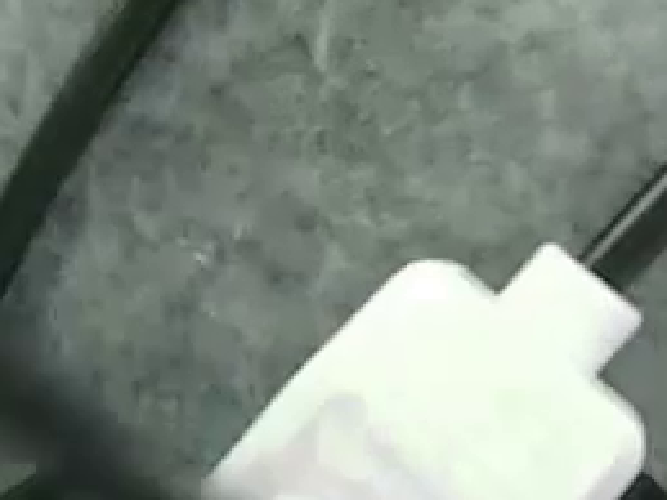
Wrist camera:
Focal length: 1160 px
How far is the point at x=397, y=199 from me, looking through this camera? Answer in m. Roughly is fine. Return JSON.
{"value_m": 0.12}
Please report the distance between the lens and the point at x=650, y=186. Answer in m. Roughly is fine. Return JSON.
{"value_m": 0.12}
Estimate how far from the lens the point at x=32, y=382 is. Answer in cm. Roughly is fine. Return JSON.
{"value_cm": 13}
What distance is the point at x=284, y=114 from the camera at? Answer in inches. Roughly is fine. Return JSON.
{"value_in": 5}
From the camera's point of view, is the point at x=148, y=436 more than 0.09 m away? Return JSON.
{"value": true}
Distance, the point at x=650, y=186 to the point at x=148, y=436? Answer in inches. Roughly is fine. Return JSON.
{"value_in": 2}
